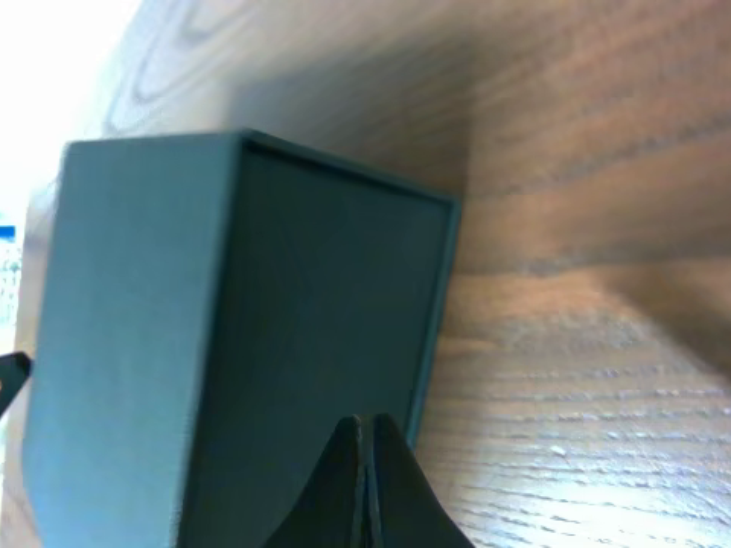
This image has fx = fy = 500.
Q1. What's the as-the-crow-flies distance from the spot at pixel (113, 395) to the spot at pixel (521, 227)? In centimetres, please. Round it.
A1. 14

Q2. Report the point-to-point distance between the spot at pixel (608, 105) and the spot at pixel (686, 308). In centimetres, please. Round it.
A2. 6

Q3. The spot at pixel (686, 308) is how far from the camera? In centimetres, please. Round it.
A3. 11

